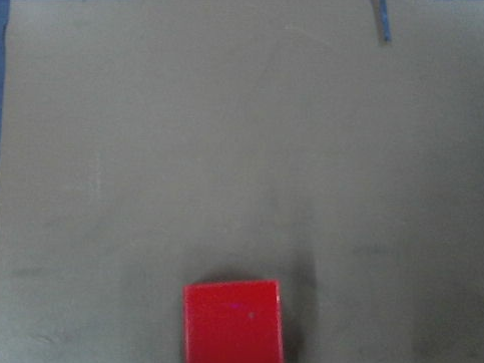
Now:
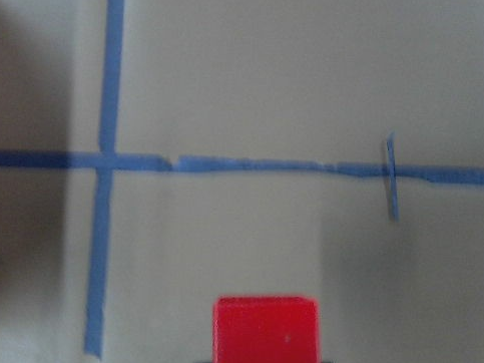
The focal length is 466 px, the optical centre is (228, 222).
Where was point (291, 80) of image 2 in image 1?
out of view
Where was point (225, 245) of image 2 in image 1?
[162, 83]
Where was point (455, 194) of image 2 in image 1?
[462, 9]
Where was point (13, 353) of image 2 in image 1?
out of view
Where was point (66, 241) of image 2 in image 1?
out of view
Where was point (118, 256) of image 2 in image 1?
[17, 103]
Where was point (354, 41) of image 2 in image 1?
out of view
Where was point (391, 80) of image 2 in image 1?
out of view
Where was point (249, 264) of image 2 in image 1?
[194, 106]
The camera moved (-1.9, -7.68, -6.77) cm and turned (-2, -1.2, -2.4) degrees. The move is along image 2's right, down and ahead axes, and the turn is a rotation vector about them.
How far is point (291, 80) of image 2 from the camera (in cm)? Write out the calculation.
In image 1: out of view, so can't triangulate
Estimated depth ≈ 26.9 cm
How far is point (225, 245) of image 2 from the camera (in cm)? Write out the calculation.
In image 1: (162, 83)
Lens distortion: small
Without the rotation = (162, 83) rotated by (2, 1.2, 2.4) degrees = (178, 63)
Shift in y = 63 - 245 = -182 px
Pixels from centre = 63 - 222 = -159 px
Depth = (focal length · move down - pixels from centre · move ahead) / shift = (466 · (-7.68) - (-159) · (-6.77)) / (-182) = (-3578.88 - 1076.43) / (-182) = -4655.31 / (-182) = 25.6 cm
